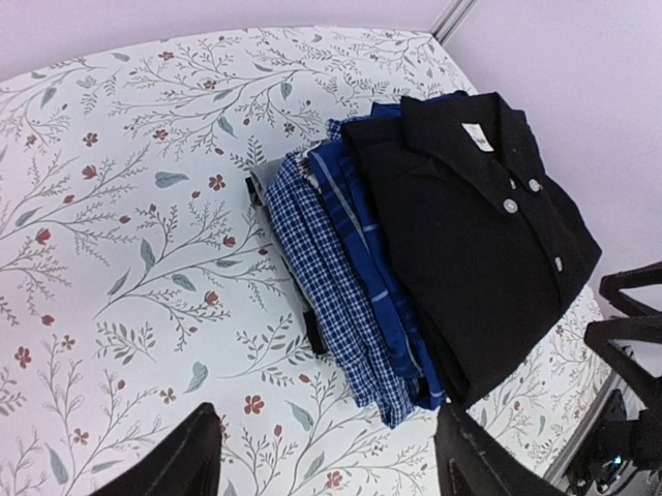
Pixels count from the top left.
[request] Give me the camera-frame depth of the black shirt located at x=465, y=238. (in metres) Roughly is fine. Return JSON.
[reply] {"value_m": 0.22}
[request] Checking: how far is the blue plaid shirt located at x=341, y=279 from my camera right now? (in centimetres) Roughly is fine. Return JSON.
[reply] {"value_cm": 24}
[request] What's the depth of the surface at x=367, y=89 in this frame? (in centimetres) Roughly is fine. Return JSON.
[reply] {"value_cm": 44}
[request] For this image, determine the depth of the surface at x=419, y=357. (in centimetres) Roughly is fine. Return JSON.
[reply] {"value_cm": 22}
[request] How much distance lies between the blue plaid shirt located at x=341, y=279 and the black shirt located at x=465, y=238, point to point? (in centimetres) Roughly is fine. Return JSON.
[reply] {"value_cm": 9}
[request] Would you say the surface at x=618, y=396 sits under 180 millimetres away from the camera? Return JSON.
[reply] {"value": false}
